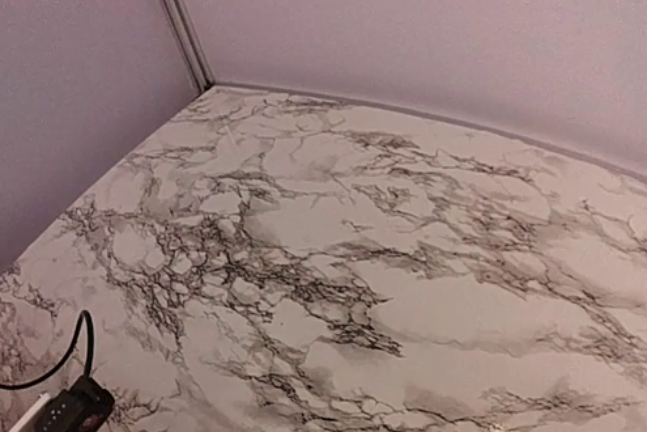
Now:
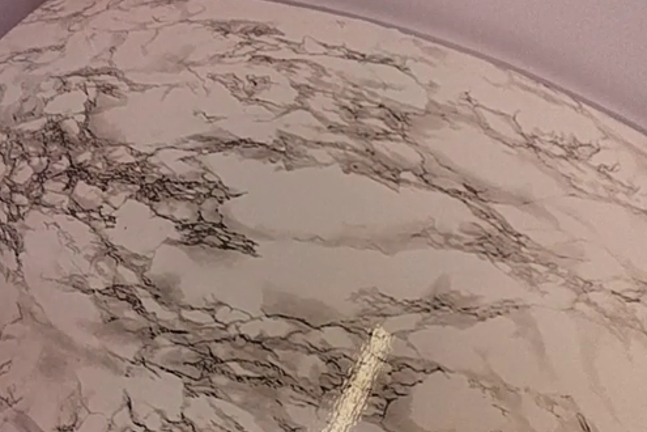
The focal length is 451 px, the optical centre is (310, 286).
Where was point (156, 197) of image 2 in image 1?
[310, 297]
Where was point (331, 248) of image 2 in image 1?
[466, 351]
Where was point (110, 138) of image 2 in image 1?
[265, 240]
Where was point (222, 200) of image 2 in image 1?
[370, 305]
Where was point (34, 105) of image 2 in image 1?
[190, 202]
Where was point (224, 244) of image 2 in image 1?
[371, 344]
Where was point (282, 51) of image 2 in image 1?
[419, 164]
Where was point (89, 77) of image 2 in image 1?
[241, 181]
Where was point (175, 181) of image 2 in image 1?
[327, 284]
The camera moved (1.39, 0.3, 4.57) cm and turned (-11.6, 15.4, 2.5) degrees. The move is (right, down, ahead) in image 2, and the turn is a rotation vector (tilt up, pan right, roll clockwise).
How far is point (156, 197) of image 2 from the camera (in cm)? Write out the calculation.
In image 1: (310, 297)
Lens distortion: too large to triangulate
Depth ≈ 34.5 cm
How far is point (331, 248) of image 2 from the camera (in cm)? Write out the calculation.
In image 1: (466, 351)
Lens distortion: too large to triangulate
Depth ≈ 32.2 cm
